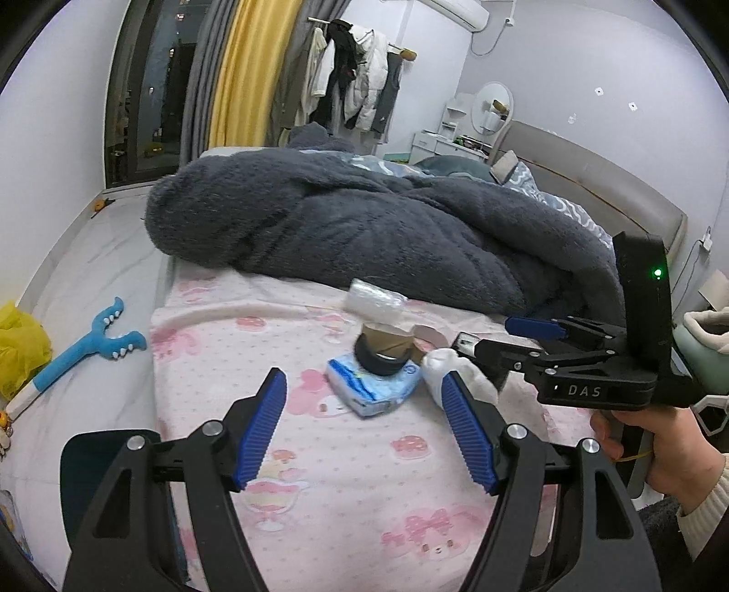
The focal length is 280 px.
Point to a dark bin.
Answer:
(82,471)

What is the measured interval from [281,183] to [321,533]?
1.077 ft

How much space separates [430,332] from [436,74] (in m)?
2.690

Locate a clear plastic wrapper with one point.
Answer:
(375, 298)

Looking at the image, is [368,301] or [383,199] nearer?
[368,301]

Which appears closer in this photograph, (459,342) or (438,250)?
(459,342)

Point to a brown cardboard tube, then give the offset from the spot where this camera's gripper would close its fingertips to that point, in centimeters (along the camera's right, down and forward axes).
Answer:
(390, 339), offset (2.4, -0.2, 10.9)

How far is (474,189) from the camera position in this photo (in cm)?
43.8

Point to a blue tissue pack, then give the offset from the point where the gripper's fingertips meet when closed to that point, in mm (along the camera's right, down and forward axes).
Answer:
(372, 385), offset (8, 32, 87)

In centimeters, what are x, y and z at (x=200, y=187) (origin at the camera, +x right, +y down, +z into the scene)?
(-17.1, -12.1, 24.3)

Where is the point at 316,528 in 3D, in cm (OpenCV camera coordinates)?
(-2.9, 14.2, 13.1)

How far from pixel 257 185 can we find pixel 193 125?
1.730 metres

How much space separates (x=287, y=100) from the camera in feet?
4.595

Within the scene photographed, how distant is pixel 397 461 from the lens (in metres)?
0.177

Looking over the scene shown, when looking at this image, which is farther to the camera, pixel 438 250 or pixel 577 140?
pixel 577 140

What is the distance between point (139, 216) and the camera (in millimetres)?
1229

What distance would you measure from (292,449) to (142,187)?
2.283 meters

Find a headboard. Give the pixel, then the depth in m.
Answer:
(592, 191), 1.214 m

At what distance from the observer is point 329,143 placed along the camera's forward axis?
2.106 ft

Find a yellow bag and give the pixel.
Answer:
(20,345)

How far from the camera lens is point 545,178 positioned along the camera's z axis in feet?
4.711

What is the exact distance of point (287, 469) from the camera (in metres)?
0.158

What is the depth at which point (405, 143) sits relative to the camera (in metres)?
2.242
